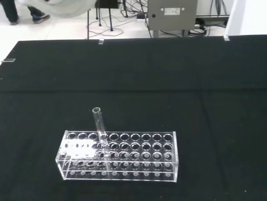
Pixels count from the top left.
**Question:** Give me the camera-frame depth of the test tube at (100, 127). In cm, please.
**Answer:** 53.1 centimetres

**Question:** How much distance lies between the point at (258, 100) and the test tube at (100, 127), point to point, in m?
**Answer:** 0.476 metres

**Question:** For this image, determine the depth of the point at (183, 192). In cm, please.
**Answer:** 53.5 centimetres

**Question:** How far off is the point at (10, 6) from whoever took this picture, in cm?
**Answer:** 278.5 centimetres

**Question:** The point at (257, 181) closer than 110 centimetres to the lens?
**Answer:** Yes

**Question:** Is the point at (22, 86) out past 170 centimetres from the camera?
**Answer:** No

